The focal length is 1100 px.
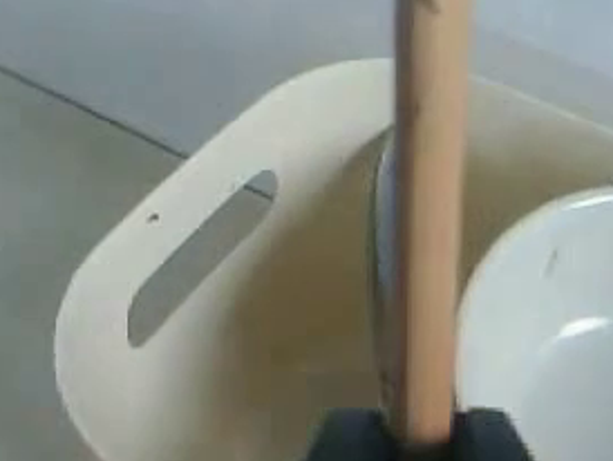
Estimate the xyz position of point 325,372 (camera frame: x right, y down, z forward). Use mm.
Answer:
(8, 57, 443)

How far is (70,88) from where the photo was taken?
0.55 meters

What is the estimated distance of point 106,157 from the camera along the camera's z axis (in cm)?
53.4

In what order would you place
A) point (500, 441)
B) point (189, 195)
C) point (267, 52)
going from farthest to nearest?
point (267, 52)
point (189, 195)
point (500, 441)

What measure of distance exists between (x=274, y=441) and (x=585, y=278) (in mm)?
152

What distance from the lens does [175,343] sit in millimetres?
363

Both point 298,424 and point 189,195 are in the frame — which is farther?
point 298,424

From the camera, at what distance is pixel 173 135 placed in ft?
1.74

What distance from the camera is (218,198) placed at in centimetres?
34.2

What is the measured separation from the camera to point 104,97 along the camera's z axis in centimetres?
54.1

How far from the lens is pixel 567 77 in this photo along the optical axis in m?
0.38

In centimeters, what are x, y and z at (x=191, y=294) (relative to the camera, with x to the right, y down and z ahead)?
(-3.6, 2.0, 35.8)

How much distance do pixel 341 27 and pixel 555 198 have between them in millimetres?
115

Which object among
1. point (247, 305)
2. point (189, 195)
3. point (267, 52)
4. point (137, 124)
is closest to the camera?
point (189, 195)

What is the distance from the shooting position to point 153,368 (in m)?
0.35

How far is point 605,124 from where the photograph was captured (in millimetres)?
378

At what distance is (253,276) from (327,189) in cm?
4.0

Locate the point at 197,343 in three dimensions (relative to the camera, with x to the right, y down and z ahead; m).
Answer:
(-0.036, 0.038, 0.376)

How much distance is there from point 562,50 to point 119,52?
0.22 meters

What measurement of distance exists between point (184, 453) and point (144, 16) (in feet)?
0.63

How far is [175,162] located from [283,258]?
0.16 meters

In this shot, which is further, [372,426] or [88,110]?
[88,110]

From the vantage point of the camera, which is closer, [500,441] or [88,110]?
[500,441]
